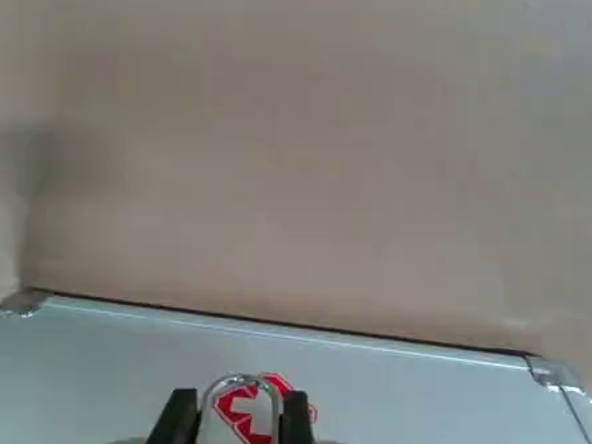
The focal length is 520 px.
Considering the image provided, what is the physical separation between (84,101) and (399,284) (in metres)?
0.142

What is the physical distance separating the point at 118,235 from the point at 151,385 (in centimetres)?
6.9

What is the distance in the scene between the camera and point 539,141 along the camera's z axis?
0.599ft

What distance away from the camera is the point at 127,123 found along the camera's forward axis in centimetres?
19.2

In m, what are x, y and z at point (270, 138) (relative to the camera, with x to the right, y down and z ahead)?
(-0.009, -0.030, 0.190)

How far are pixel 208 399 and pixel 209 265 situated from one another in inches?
2.74

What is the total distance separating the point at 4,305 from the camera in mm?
210

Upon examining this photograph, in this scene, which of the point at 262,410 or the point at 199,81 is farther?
the point at 199,81

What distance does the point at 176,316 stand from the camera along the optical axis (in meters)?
0.214

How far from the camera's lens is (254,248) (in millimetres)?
210

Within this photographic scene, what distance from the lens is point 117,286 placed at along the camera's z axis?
224mm

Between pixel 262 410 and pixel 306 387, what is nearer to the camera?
pixel 262 410

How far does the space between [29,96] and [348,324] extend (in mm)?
157

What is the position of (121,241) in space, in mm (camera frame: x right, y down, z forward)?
(-74, 8, 214)

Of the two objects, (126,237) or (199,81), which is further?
(126,237)

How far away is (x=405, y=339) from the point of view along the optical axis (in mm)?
223

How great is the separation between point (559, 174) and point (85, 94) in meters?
0.174

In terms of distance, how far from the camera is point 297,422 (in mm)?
125

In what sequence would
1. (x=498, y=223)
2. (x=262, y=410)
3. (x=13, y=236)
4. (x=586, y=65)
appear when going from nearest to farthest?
(x=262, y=410), (x=586, y=65), (x=498, y=223), (x=13, y=236)

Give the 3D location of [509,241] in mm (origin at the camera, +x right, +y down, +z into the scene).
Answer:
(81, 8, 199)

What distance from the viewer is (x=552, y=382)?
0.200m

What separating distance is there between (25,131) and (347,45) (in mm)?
127

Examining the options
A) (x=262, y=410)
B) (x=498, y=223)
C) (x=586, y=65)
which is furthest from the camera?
(x=498, y=223)
